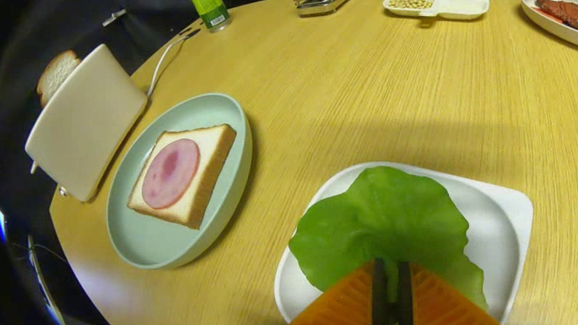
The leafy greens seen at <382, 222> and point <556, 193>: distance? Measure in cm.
Estimated: 12.2 cm.
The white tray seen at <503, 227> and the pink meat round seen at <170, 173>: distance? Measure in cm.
Estimated: 27.3 cm.
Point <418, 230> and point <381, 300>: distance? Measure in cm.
Estimated: 5.4 cm.
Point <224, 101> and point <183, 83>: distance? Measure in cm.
Estimated: 21.5 cm.
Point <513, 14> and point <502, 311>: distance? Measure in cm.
Estimated: 43.9 cm.
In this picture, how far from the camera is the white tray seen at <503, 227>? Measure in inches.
Approximately 4.5 in.
